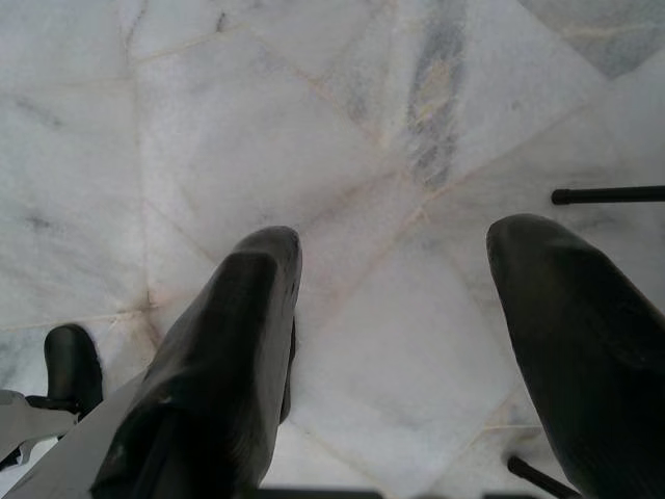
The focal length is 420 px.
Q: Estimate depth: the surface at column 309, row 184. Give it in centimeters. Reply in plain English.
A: The distance from the camera to the surface at column 309, row 184 is 66.1 centimetres.
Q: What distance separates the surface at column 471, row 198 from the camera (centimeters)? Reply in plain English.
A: By my estimate, the surface at column 471, row 198 is 66.1 centimetres from the camera.
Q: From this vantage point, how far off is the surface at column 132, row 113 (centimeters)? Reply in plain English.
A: The picture puts the surface at column 132, row 113 at a depth of 67.0 centimetres.
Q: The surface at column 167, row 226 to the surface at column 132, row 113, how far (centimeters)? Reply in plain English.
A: The distance from the surface at column 167, row 226 to the surface at column 132, row 113 is 18.9 centimetres.
